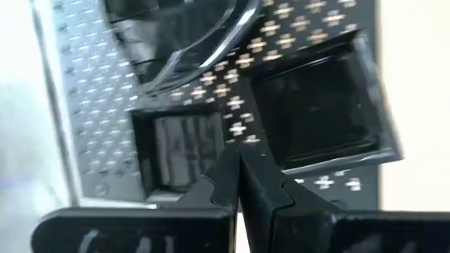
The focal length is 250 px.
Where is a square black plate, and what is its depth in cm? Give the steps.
Position in the image: (315, 89)
Edge pixels: (262, 128), (382, 93)
Span in pixels = sqrt((382 - 262)**2 + (128 - 93)**2) = 125 px
True span ~ 6.4 cm
Distance = focal length * true span / span in pixels = 250 * 6.4 / 125 = 12.8 cm
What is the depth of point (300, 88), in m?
0.139
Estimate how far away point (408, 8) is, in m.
0.123
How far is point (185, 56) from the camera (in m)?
0.134
